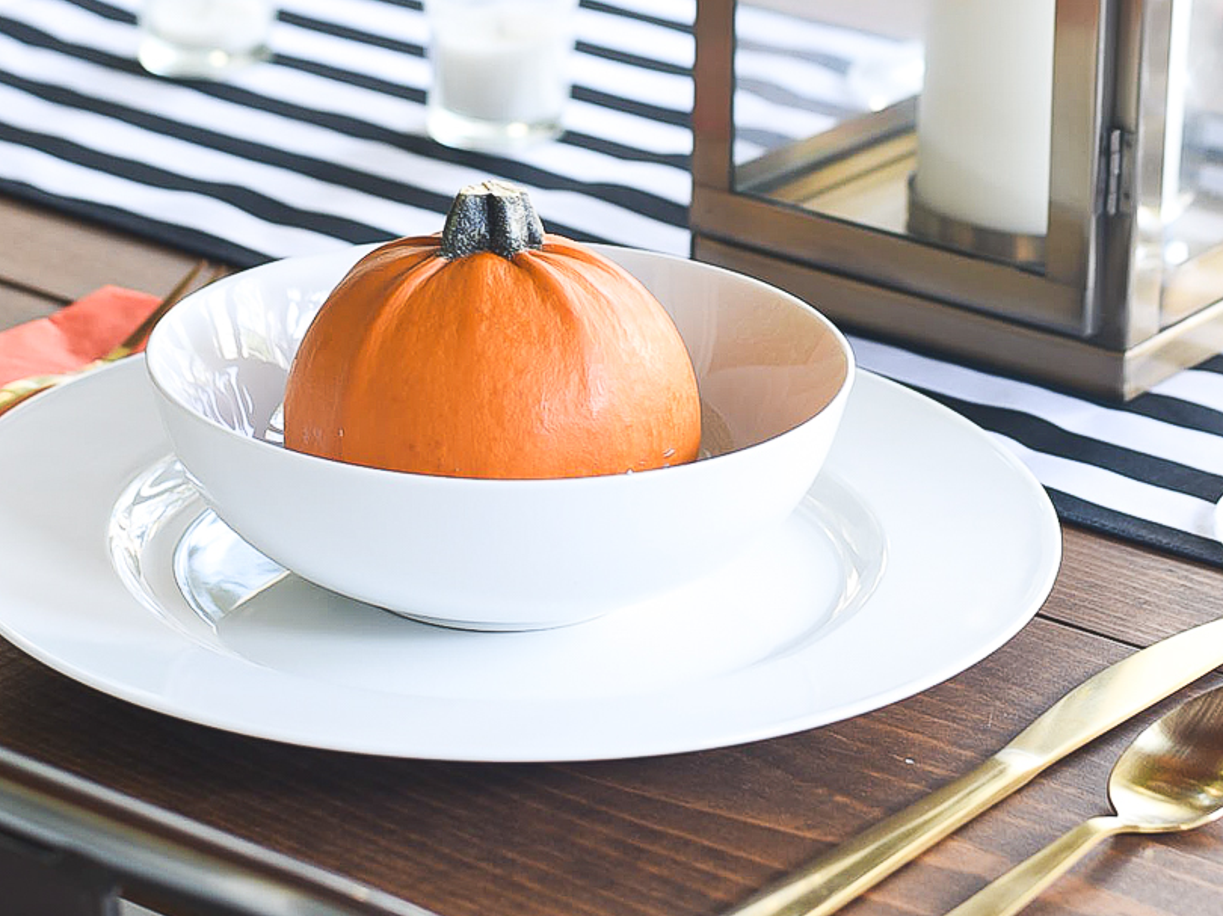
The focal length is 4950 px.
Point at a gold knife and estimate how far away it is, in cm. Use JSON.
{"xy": [985, 780], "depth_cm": 119.3}
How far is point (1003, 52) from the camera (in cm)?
143.4
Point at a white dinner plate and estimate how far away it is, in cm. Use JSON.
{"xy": [438, 693], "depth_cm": 120.6}
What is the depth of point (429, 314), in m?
1.229
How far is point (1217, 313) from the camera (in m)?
1.453
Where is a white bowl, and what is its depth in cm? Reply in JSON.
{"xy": [502, 515], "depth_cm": 119.5}
